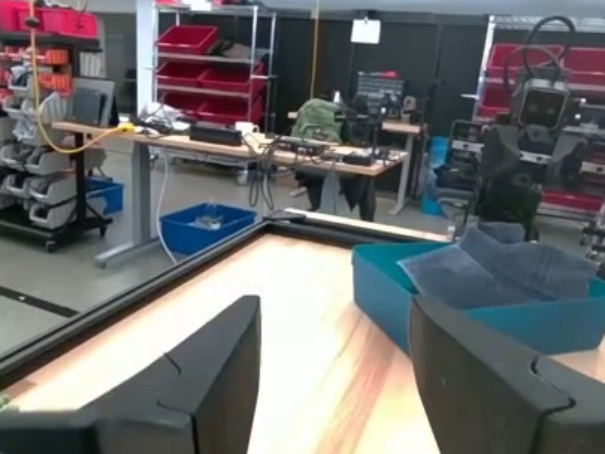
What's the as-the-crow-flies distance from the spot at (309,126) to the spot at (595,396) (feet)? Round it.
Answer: 10 ft
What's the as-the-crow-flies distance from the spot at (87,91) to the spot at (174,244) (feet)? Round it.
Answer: 3 ft
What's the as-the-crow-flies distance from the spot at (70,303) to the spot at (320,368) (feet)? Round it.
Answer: 7 ft
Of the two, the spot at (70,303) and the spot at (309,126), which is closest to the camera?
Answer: the spot at (70,303)
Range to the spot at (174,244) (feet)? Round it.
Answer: 10 ft
